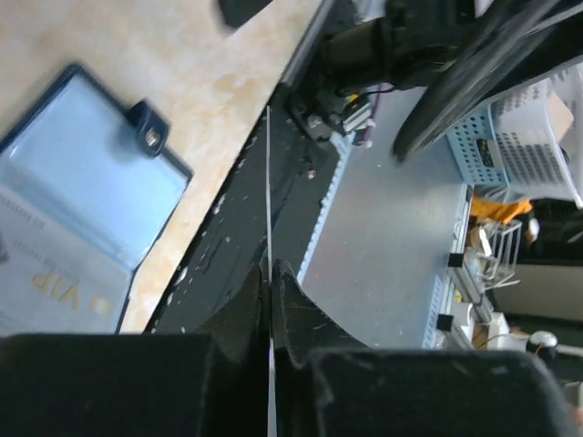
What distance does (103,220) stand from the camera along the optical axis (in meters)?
0.224

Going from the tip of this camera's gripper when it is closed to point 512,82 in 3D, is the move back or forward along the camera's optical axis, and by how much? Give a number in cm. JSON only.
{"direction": "back", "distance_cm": 3.4}

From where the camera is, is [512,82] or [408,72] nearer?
[512,82]

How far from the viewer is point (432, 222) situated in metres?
0.687

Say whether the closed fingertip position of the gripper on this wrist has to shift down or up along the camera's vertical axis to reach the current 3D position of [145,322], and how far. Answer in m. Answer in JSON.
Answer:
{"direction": "down", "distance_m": 0.050}

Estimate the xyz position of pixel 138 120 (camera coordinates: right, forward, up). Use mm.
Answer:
(-93, 235, 60)

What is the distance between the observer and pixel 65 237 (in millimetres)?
202

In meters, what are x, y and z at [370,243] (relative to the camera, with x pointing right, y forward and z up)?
(0.098, 0.503, -0.031)

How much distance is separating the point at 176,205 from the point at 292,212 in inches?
5.31

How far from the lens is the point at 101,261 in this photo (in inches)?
8.60

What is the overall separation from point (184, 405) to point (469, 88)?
9.8 centimetres

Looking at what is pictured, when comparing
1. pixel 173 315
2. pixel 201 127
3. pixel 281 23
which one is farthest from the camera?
pixel 281 23

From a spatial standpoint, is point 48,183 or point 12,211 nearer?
point 12,211

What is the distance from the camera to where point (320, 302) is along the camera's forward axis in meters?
0.409

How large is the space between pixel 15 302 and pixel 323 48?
1.166 ft

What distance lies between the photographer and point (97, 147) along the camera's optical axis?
0.222 metres

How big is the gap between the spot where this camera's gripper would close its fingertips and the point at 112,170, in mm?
135

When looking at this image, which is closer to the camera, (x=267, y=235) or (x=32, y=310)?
(x=32, y=310)

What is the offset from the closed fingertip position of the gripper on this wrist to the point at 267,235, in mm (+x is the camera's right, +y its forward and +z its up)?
(-14, 199, 5)

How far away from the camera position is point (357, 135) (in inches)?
18.88

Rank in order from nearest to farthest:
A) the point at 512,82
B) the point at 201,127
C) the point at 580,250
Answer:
the point at 512,82
the point at 201,127
the point at 580,250

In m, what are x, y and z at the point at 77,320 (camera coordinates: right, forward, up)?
(-0.109, 0.193, -0.052)

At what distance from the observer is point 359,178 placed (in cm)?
48.2

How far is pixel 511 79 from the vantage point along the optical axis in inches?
4.54

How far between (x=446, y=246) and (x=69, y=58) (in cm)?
68.6

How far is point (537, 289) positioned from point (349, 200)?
437.8 cm

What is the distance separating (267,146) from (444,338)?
0.551 m
